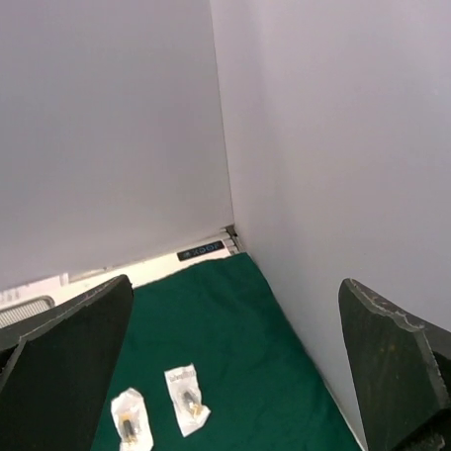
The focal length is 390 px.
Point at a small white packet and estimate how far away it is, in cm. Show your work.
Pixel: (191, 412)
Endpoints: (173, 404), (201, 395)
Size in pixels = sqrt((201 - 173)^2 + (404 - 395)^2) = 29 px
Real size ≈ 4.5 cm
Distance from the camera = focal length * real size / size in pixels = 390 * 4.5 / 29 = 60.5 cm
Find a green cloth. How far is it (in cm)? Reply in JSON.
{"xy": [213, 315], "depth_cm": 75.6}
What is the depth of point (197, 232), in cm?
97.1
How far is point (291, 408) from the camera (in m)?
0.60
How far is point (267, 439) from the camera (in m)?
0.57
